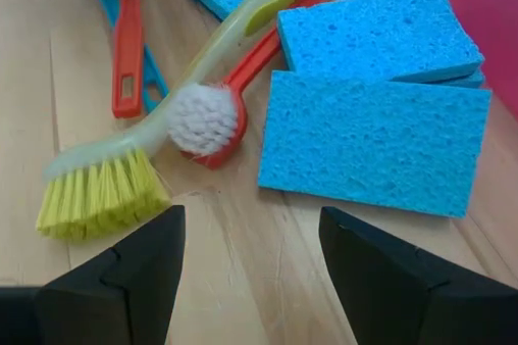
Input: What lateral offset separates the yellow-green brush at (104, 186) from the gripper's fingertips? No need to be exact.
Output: Left 7cm
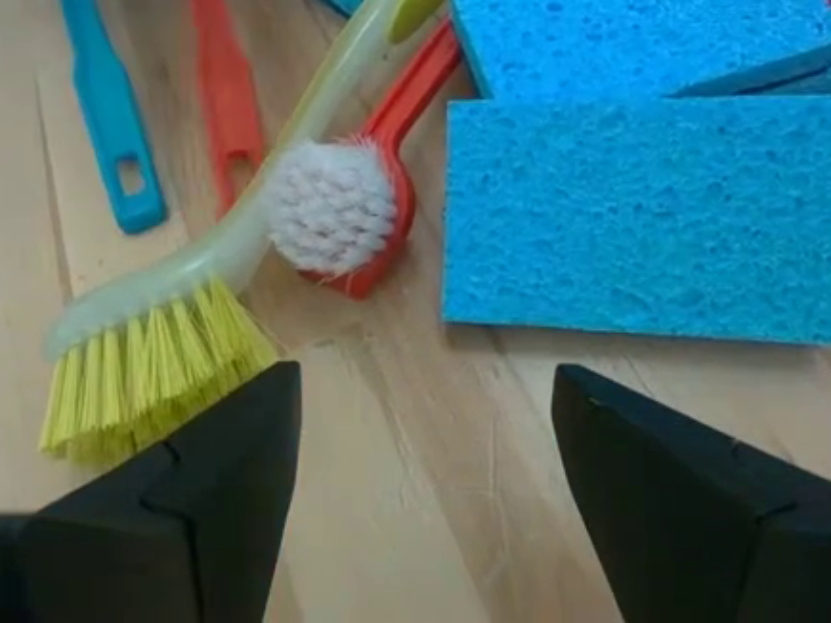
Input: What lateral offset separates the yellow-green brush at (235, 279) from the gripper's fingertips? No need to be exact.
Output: Left 5cm
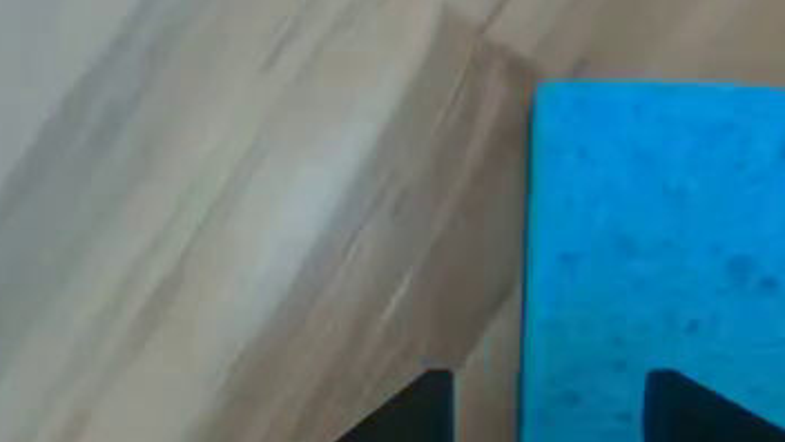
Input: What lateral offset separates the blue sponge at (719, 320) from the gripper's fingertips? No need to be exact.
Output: Right 3cm
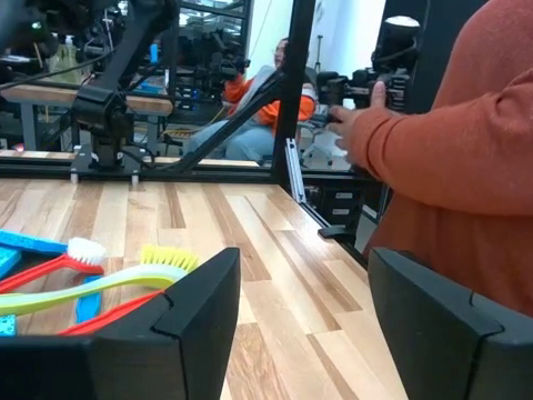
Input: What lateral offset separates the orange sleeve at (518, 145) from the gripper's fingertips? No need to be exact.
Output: Right 21cm
